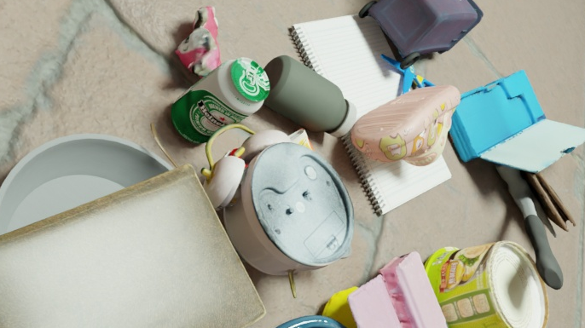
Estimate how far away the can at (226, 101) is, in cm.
73.2
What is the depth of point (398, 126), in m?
0.89
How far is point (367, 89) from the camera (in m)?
0.97
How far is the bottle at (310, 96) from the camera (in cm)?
85.4
